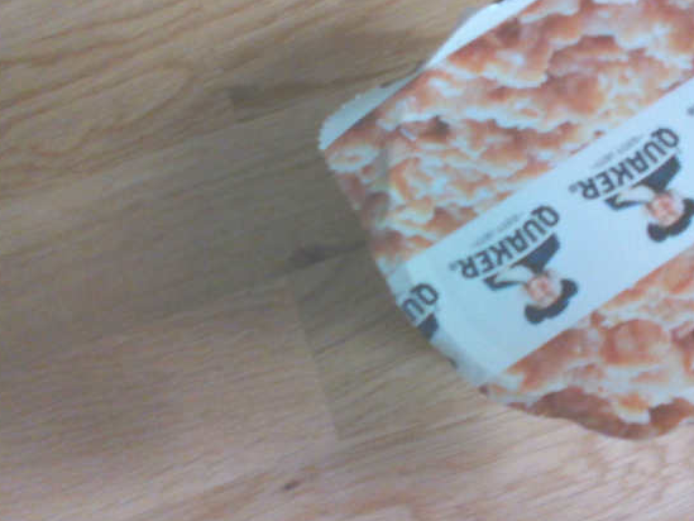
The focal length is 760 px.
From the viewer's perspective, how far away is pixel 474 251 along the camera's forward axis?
153mm

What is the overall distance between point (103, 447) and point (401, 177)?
0.428 ft

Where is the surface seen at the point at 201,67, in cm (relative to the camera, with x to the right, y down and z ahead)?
(-4.8, -6.3, 25.2)

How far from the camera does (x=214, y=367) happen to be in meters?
0.232

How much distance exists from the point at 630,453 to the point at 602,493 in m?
0.014

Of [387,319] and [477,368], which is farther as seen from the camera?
[387,319]

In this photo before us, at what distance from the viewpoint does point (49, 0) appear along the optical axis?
260 millimetres

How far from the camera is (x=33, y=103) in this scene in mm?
252

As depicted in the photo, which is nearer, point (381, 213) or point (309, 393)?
point (381, 213)

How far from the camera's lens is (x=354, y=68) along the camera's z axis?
25.0 centimetres

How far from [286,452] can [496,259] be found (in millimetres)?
104

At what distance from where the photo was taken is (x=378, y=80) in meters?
0.248

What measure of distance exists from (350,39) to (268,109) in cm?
3.6

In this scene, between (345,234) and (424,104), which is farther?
(345,234)

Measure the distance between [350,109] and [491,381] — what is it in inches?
2.53

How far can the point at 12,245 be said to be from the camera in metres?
0.243

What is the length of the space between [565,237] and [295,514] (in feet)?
0.390

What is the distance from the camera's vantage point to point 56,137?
0.250m

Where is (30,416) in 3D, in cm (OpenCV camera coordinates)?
(-9.3, 4.6, 23.1)

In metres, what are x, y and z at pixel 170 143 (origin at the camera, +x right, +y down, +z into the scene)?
(-0.057, -0.038, 0.247)

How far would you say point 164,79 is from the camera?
9.91 inches
